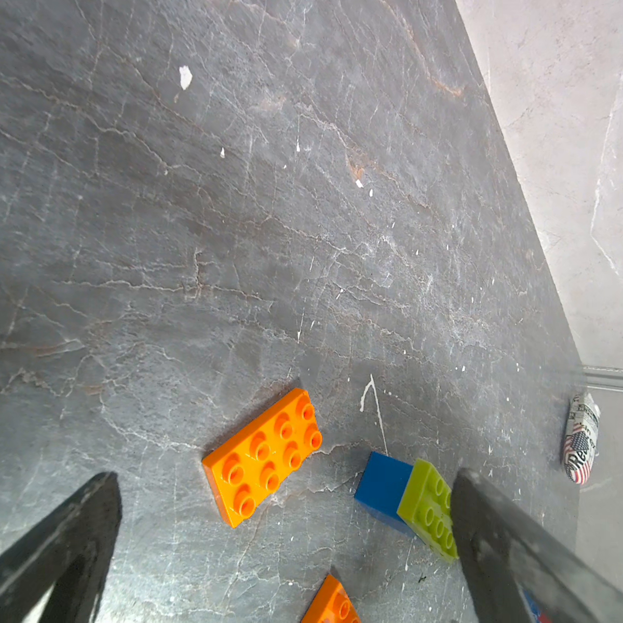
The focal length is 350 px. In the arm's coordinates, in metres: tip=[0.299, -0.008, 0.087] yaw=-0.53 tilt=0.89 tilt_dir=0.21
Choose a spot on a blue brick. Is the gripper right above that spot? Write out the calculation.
Blue brick: pixel (388, 472)
Spot straight below the gripper: (170, 435)
Offset right in the picture ≈ 0.138 m
Offset up in the picture ≈ -0.043 m
Picture right, in the arm's axes = (cos(yaw), sin(yaw)) = (cos(-0.53), sin(-0.53)) = (0.863, -0.506)
Picture up, in the arm's axes = (-sin(yaw), cos(yaw)) = (0.506, 0.863)
Move = offset right × picture right + offset up × picture up = 0.138 × (0.863, -0.506) + (-0.043) × (0.506, 0.863) = (0.097, -0.107) m
Target = tip + move = (0.299, -0.008) + (0.097, -0.107) = (0.396, -0.115) m
Distance to move = √(0.097² + (-0.107)²) = 0.144 m
Lined up (within 0.02 m)? 0.144 ≥ 0.02, so no
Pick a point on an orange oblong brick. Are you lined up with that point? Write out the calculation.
Orange oblong brick: pixel (249, 465)
Spot straight below the gripper: (170, 435)
Offset right in the picture ≈ 0.035 m
Offset up in the picture ≈ -0.018 m
Picture right, in the arm's axes = (cos(yaw), sin(yaw)) = (cos(-0.53), sin(-0.53)) = (0.863, -0.506)
Picture up, in the arm's axes = (-sin(yaw), cos(yaw)) = (0.506, 0.863)
Move = offset right × picture right + offset up × picture up = 0.035 × (0.863, -0.506) + (-0.018) × (0.506, 0.863) = (0.021, -0.033) m
Target = tip + move = (0.299, -0.008) + (0.021, -0.033) = (0.320, -0.041) m
Distance to move = √(0.021² + (-0.033)²) = 0.039 m
Lined up (within 0.02 m)? 0.039 ≥ 0.02, so no
